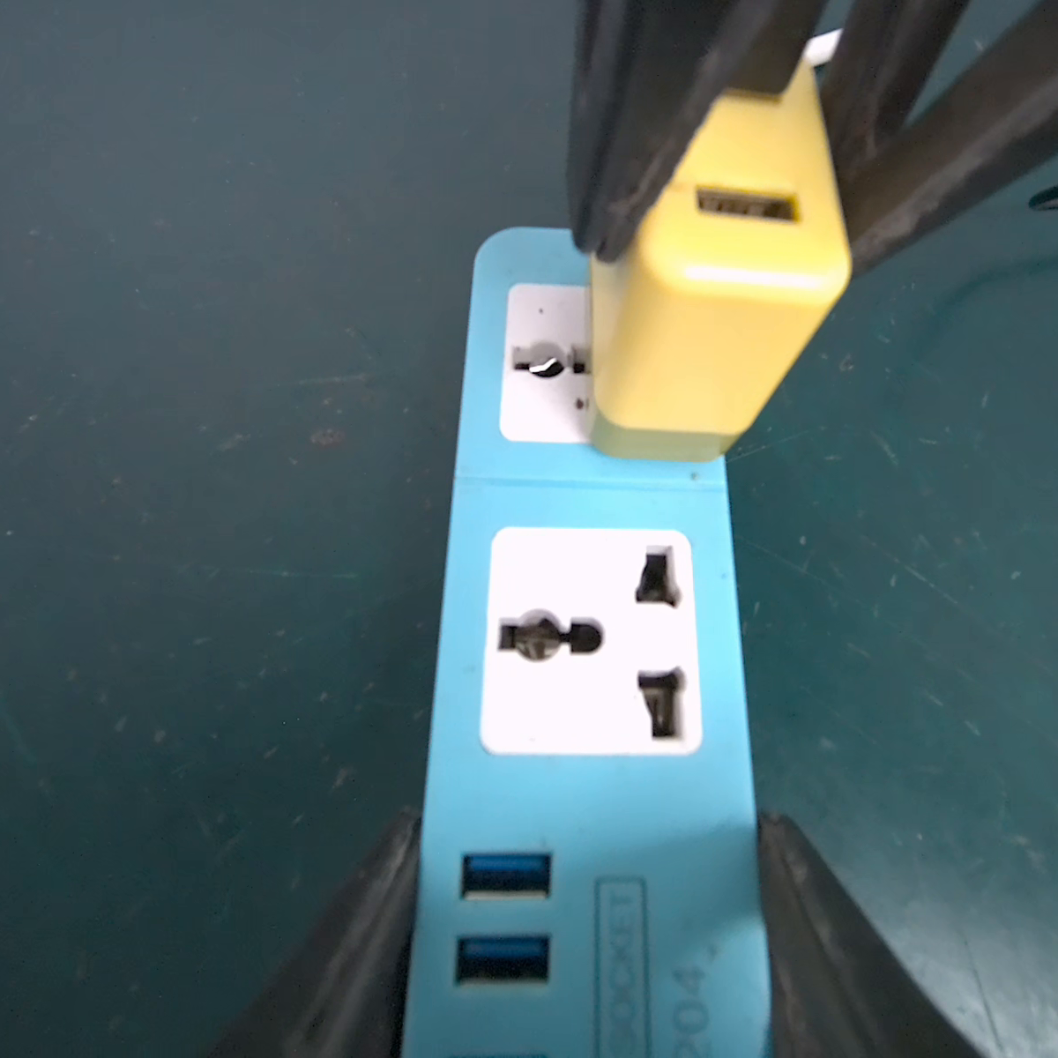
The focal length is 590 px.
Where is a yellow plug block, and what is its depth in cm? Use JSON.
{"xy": [727, 280], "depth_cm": 6.6}
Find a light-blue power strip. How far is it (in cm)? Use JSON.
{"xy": [586, 923], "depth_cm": 7.5}
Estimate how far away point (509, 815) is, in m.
0.079
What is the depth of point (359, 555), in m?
0.128
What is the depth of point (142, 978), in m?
0.099
